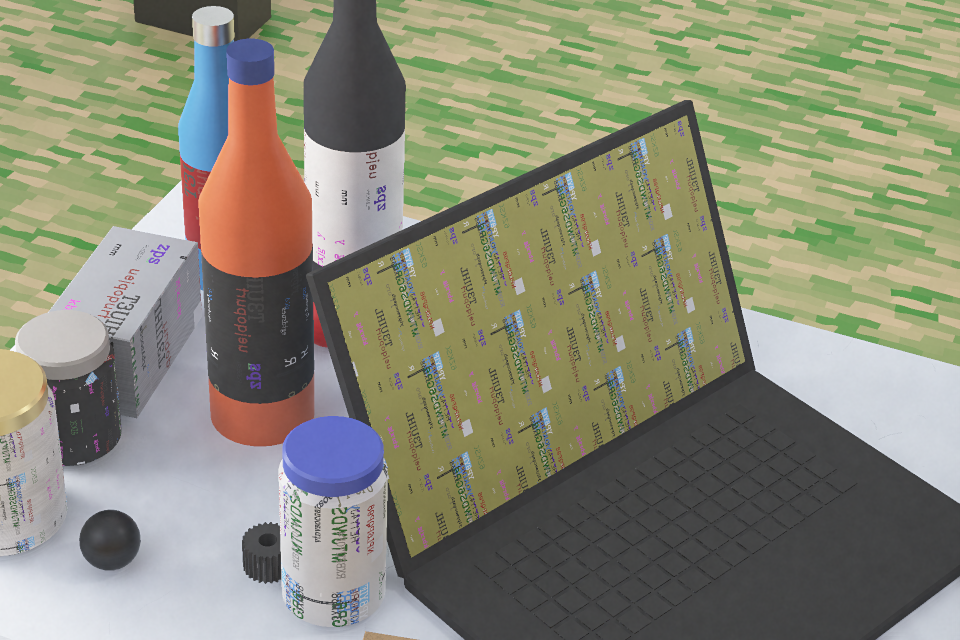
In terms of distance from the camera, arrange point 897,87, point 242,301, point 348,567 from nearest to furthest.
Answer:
point 348,567 → point 242,301 → point 897,87

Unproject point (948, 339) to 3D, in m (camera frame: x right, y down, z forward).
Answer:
(0.732, 0.030, 2.930)

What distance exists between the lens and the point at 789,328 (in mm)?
1483

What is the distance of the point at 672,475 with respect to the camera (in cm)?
131.9

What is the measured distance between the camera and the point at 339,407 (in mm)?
1382

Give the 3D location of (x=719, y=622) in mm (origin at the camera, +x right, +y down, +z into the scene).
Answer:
(154, 195, 1210)

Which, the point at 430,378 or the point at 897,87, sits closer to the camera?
the point at 430,378

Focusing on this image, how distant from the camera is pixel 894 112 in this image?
3.477 m

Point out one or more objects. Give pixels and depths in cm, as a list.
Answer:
- ball (110, 540): 121.4 cm
- jar (333, 521): 114.4 cm

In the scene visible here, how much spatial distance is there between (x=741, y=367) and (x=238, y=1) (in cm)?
227.6

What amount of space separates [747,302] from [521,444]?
1750 millimetres

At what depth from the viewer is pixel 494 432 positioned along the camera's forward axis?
126.8cm

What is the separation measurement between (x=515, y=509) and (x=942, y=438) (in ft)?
1.099

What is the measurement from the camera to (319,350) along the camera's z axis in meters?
1.435

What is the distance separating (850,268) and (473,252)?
192.6 centimetres

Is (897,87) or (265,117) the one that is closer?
(265,117)

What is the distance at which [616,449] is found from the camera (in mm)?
1339

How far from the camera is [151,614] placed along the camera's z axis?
1210 millimetres
